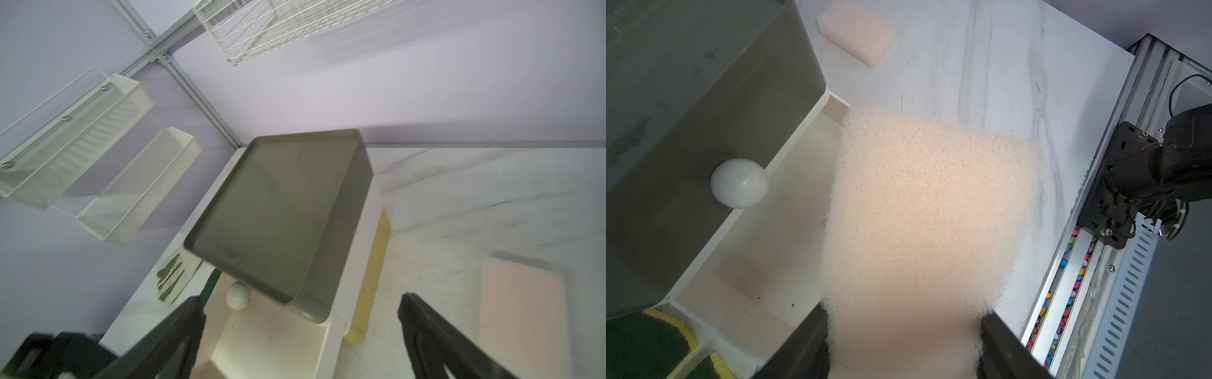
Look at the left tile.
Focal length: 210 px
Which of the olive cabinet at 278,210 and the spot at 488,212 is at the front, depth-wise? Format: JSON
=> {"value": "olive cabinet at 278,210"}
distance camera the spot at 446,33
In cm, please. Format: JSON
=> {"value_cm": 32.4}
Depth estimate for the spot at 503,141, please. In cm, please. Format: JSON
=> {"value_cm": 40.2}
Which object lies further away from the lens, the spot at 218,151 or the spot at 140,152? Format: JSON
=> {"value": "spot at 218,151"}
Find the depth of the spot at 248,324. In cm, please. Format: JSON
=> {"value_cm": 32.9}
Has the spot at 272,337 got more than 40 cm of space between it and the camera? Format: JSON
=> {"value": false}
